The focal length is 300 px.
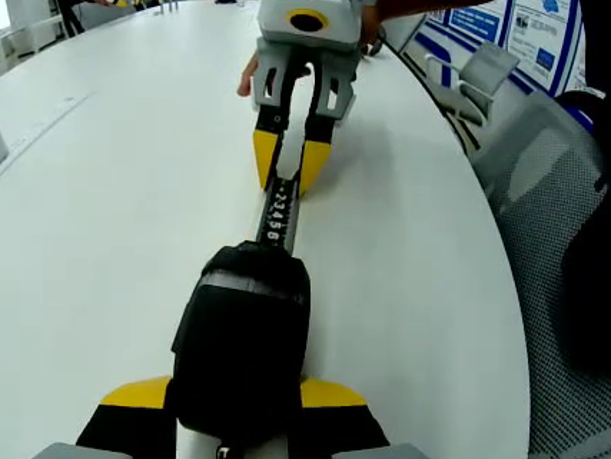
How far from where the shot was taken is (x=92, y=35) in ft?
2.500

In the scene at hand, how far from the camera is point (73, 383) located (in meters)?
0.126

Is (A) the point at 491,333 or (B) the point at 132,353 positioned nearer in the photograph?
(B) the point at 132,353

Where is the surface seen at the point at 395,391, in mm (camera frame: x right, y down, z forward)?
(64, 103, 172)

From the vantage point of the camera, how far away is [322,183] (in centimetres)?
28.5

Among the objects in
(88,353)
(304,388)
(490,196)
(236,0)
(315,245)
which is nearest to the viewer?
(304,388)

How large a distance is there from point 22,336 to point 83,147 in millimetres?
235

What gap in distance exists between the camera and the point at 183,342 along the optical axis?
8.4 cm

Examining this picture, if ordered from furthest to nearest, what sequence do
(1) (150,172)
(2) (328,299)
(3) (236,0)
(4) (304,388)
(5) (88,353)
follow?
(3) (236,0)
(1) (150,172)
(2) (328,299)
(5) (88,353)
(4) (304,388)

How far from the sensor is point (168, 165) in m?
0.269

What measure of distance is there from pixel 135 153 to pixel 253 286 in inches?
10.24

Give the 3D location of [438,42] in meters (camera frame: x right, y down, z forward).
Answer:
(1.596, -2.037, 2.660)

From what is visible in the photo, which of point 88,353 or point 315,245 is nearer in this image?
point 88,353

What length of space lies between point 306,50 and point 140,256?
21.4cm

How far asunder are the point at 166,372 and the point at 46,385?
86 mm

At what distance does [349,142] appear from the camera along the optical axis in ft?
1.134

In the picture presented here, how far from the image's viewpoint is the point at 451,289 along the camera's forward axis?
0.761 ft

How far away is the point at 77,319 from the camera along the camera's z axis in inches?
6.07

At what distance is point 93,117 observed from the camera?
0.320m

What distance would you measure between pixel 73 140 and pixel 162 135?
12.3 cm

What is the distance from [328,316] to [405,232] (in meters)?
0.114

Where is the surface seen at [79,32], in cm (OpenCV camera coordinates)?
(-96.2, -94.5, 86.9)

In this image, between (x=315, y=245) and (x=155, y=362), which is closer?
(x=155, y=362)
